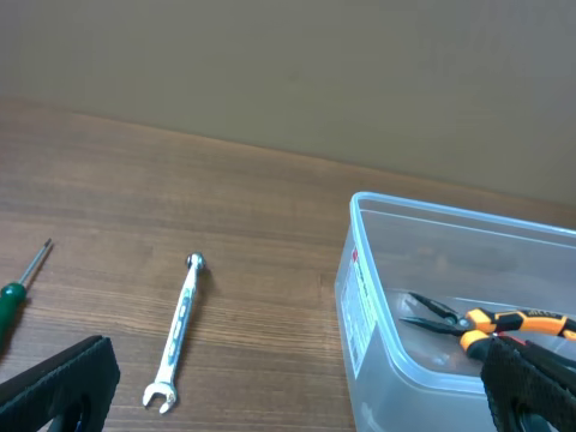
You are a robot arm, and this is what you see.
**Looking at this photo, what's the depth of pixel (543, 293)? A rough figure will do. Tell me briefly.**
The camera is separated from pixel (543, 293) by 387 millimetres.

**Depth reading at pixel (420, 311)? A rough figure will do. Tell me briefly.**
The estimated depth of pixel (420, 311) from the camera is 362 millimetres.

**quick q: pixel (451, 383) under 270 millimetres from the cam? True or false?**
true

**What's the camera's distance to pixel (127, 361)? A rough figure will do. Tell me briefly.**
The distance from the camera to pixel (127, 361) is 268 millimetres.

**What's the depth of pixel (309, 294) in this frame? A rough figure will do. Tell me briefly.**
Seen from the camera, pixel (309, 294) lies at a depth of 357 millimetres.

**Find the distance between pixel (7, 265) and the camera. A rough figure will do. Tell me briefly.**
The z-distance from the camera to pixel (7, 265) is 317 millimetres.

